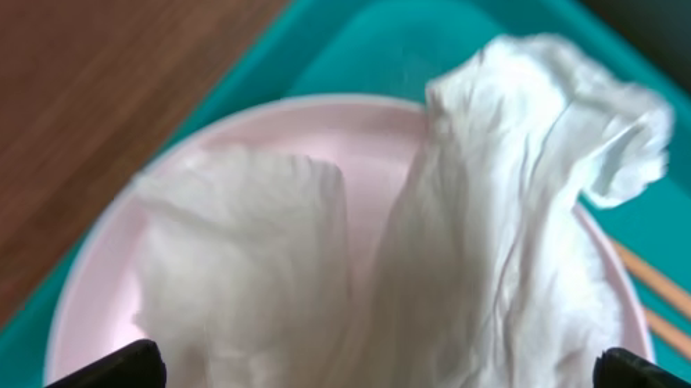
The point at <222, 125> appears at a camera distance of 154 millimetres.
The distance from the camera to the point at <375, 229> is 160 millimetres.
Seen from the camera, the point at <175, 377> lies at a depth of 162 millimetres.
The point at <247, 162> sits 158 millimetres from the camera.
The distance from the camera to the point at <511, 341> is 146 millimetres.
